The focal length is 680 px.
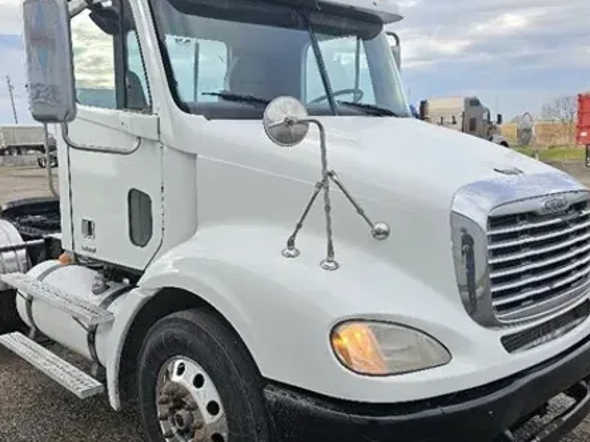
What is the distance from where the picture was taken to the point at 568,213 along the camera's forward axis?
3.25 meters

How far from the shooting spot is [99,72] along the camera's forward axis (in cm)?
403

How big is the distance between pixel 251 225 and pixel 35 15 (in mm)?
1482

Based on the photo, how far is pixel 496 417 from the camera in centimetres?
265

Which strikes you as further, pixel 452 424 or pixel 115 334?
pixel 115 334

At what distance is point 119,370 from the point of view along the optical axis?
141 inches

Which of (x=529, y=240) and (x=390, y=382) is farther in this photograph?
(x=529, y=240)

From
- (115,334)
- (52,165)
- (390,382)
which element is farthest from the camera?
(52,165)

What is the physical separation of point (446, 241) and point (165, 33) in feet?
6.22

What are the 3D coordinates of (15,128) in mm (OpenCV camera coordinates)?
(-24870, -8244, 59501)

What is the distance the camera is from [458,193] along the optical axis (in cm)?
282

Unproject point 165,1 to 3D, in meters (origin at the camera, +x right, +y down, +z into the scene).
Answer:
(-0.69, -1.17, 3.67)

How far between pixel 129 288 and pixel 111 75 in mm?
1302

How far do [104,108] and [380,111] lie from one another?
1671 mm

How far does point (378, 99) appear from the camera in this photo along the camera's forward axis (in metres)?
4.40

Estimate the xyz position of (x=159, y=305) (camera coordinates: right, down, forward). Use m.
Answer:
(-0.70, 0.44, 3.45)

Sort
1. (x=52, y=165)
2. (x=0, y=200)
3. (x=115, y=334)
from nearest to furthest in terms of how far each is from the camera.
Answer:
(x=115, y=334) → (x=52, y=165) → (x=0, y=200)

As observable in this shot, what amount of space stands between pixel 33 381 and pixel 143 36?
2816 millimetres

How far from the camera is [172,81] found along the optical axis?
11.8 feet

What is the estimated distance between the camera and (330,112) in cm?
394

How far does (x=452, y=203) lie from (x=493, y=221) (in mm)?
185

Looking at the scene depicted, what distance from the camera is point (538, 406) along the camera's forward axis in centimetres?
291

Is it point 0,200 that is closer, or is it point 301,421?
point 301,421
